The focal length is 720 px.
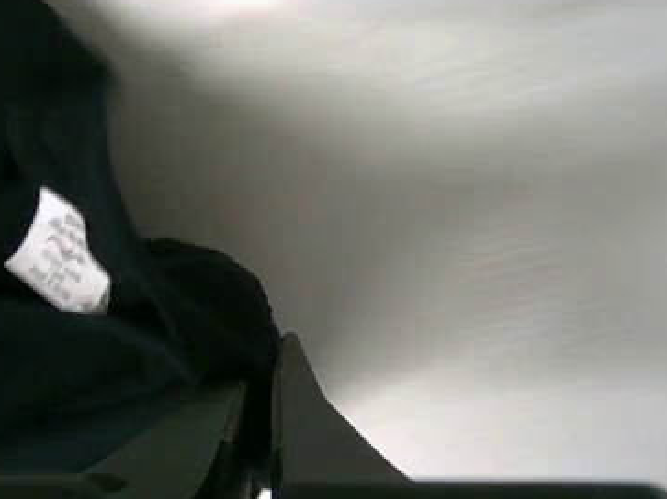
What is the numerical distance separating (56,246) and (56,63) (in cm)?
6.2

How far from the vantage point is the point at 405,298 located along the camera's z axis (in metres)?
0.273

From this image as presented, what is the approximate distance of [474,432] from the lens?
294 mm

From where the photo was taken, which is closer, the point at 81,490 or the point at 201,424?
the point at 81,490

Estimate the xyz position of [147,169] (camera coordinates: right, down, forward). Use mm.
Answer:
(-72, -31, 276)

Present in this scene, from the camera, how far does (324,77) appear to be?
239 millimetres

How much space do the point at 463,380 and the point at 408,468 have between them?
0.055 m

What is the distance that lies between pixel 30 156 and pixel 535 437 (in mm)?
214

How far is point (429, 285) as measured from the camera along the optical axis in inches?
10.55

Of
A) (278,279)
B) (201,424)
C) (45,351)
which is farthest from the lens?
(278,279)

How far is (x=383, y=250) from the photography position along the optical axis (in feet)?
0.873

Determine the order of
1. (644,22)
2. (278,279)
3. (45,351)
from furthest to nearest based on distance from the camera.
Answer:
(278,279) → (45,351) → (644,22)

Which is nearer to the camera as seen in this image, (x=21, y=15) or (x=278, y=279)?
(x=21, y=15)

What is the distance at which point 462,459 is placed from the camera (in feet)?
0.992

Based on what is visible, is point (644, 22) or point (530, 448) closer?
point (644, 22)

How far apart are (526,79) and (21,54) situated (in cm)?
16.4

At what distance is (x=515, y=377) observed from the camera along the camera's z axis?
0.277 m

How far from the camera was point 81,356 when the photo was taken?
24.3 cm

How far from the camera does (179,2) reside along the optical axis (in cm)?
23.9

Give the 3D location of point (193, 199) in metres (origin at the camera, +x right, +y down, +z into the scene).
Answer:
(-0.054, -0.019, 0.276)

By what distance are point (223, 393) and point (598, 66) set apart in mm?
160

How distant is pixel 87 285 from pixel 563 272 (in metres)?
0.159

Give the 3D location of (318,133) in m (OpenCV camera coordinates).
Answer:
(-0.005, -0.040, 0.249)
